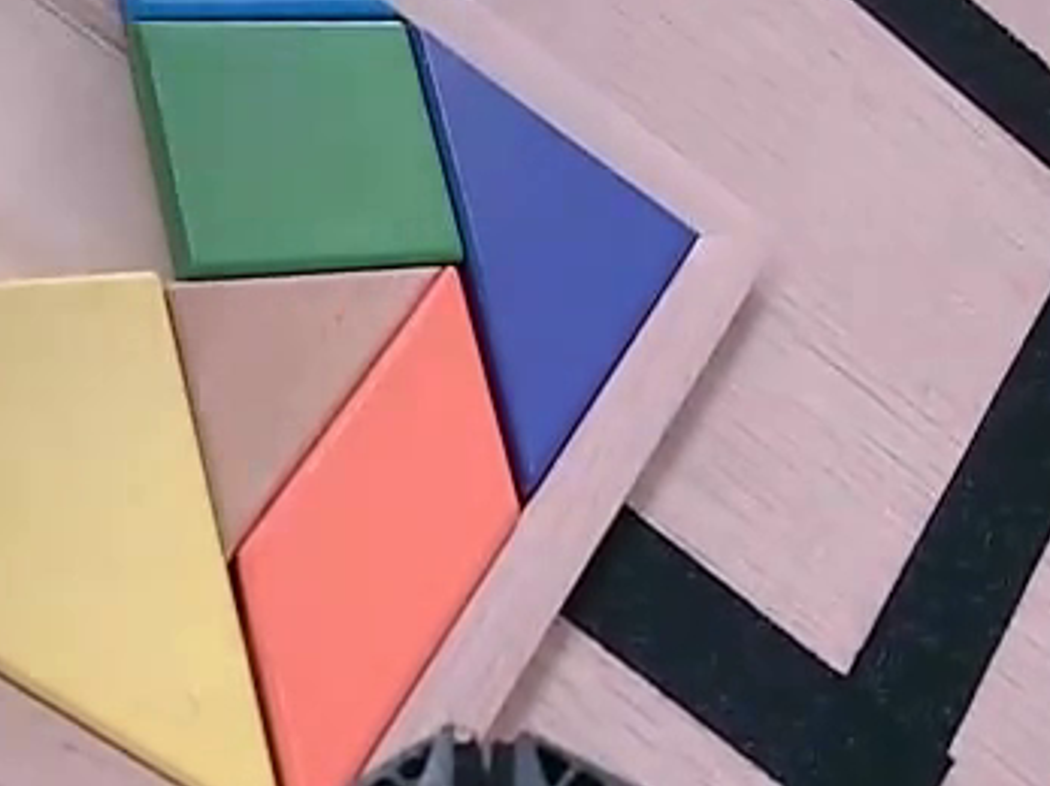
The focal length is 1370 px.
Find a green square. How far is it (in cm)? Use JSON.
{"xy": [292, 143], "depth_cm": 17.6}
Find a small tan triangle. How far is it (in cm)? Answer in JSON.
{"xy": [279, 349], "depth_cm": 16.7}
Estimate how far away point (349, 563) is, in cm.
16.3
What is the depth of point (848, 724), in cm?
19.0
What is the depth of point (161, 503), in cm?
15.7
